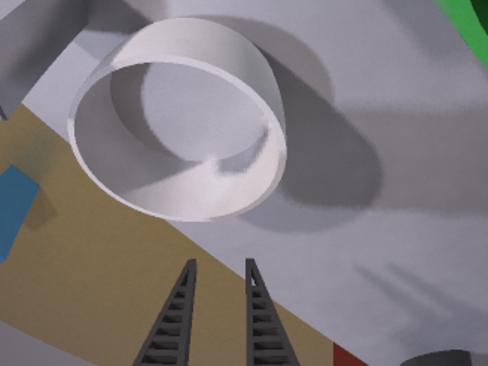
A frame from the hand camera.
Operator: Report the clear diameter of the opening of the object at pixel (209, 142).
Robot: 6.7cm
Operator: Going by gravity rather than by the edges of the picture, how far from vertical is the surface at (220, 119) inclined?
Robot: 90 degrees
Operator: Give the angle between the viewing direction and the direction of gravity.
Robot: 48 degrees
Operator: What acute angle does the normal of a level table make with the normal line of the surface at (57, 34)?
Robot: 90 degrees
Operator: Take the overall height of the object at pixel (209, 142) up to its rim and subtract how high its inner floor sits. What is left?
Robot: 2.8cm
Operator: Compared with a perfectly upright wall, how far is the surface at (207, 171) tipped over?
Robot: 9 degrees
